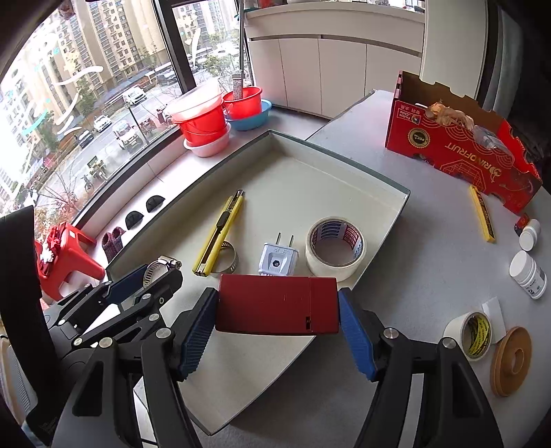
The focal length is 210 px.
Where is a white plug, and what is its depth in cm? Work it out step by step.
Position in the image: (278, 260)
Edge pixels: (263, 252), (296, 260)
Apparent span = √((296 - 263)² + (260 - 252)²) = 34 px
Actual span ≈ 3.0 cm
Depth = focal length · actual span / apparent span = 210 · 3.0 / 34 = 18.5 cm
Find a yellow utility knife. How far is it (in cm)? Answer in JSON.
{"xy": [203, 265], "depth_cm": 17.7}
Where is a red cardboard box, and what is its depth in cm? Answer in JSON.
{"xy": [450, 148], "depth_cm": 20.6}
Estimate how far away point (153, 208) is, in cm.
76.4
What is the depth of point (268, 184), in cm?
25.6
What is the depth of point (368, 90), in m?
0.86
